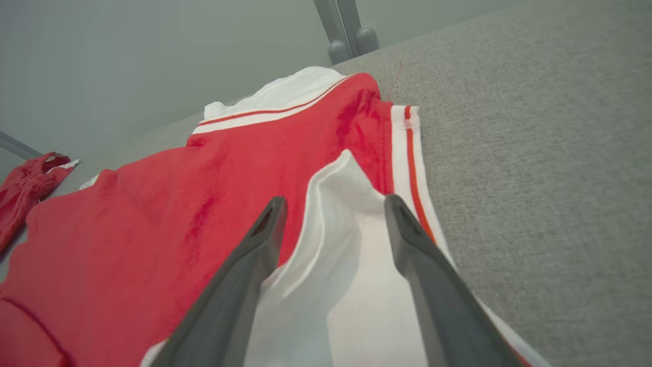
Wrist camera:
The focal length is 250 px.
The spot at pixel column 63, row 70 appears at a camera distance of 509 millimeters.
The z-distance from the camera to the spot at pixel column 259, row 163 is 178 millimeters.
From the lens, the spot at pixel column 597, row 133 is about 115 millimeters away.
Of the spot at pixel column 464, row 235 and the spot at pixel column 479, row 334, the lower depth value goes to the spot at pixel column 479, row 334.
